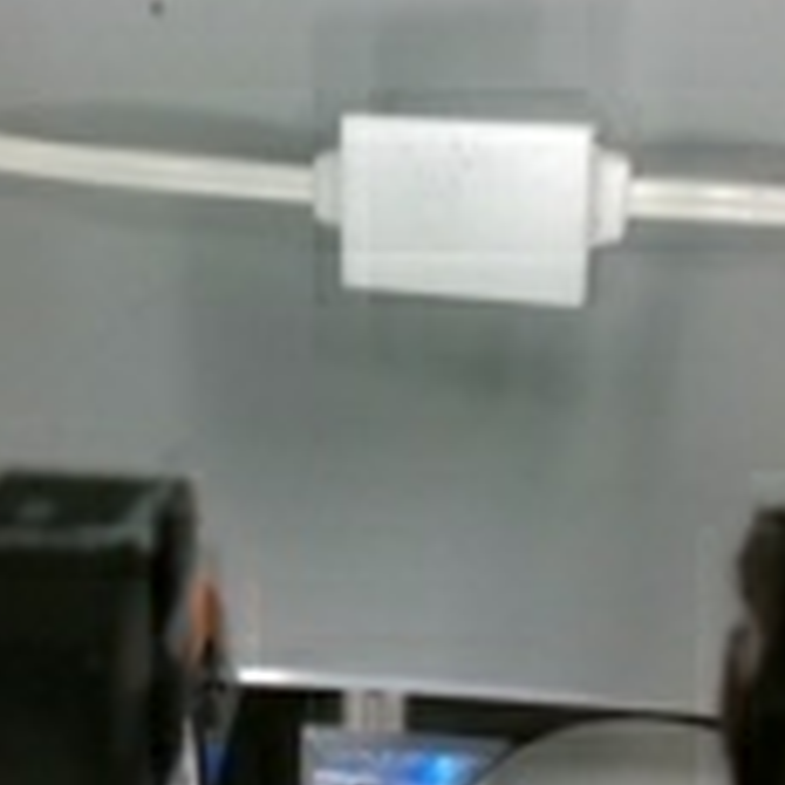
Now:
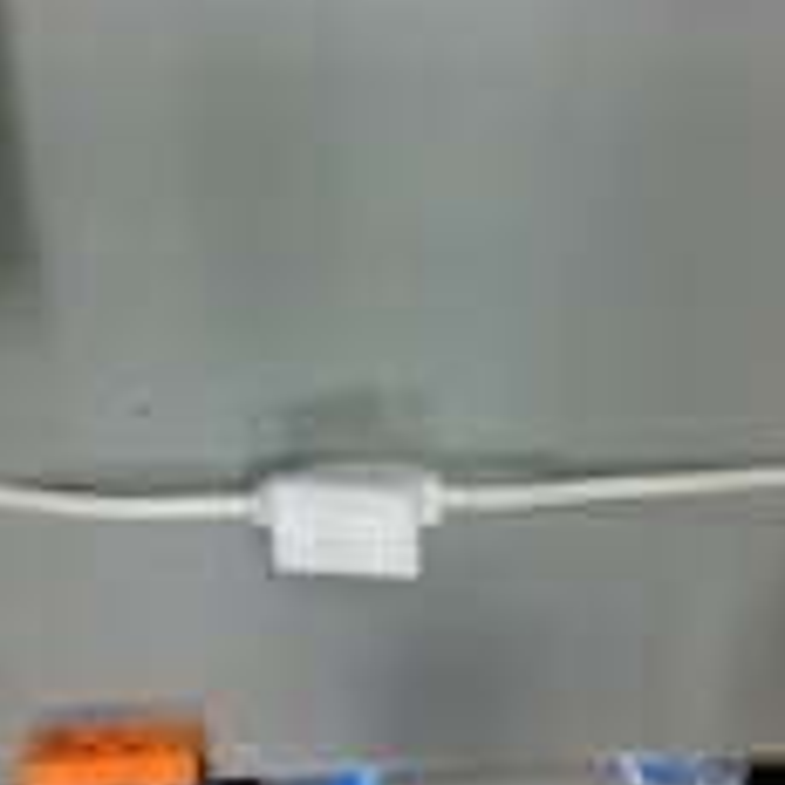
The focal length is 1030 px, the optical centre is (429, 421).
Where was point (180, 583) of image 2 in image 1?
[195, 336]
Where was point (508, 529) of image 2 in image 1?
[729, 279]
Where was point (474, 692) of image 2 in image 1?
[641, 576]
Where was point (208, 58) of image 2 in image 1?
out of view
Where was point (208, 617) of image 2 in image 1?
[234, 401]
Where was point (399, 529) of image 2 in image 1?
[558, 211]
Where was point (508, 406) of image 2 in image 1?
[758, 36]
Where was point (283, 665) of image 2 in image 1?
[344, 497]
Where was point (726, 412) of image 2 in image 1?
out of view
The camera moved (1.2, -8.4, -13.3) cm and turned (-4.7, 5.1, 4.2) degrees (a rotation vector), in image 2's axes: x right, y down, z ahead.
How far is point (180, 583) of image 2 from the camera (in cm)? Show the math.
Same point in image 1: (195, 336)
Lens distortion: small
Corrected for the turn = (195, 336) rotated by (4.7, -5.1, -4.2) degrees = (85, 268)
Parallax in y = 268 - 583 = -315 px
Pixels from centre = 268 - 421 = -153 px
Depth = (focal length · move down - pixels from centre · move ahead) / parallax = (1030 · (-8.4) - (-153) · (-13.3)) / (-315) = (-8652 - 2034.9) / (-315) = -10686.9 / (-315) = 33.9 cm
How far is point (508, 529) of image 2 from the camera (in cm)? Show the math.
Same point in image 1: (729, 279)
Lens distortion: small
Corrected for the turn = (729, 279) rotated by (4.7, -5.1, -4.2) degrees = (622, 177)
Parallax in y = 177 - 529 = -352 px
Pixels from centre = 177 - 421 = -244 px
Depth = (focal length · move down - pixels from centre · move ahead) / parallax = (1030 · (-8.4) - (-244) · (-13.3)) / (-352) = (-8652 - 3245.2) / (-352) = -11897.2 / (-352) = 33.8 cm
